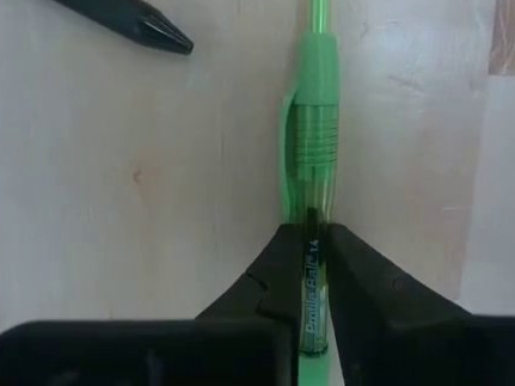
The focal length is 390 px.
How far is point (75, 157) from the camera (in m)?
0.10
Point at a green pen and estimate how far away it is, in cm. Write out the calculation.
Position in the image: (310, 111)
Edge pixels: (281, 164), (334, 166)
Apparent span = sqrt((334 - 281)^2 + (166 - 164)^2) = 53 px
Actual span: about 1.4 cm
Distance = focal length * actual span / apparent span = 390 * 1.4 / 53 = 10.3 cm
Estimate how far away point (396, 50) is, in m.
0.10
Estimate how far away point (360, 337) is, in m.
0.07
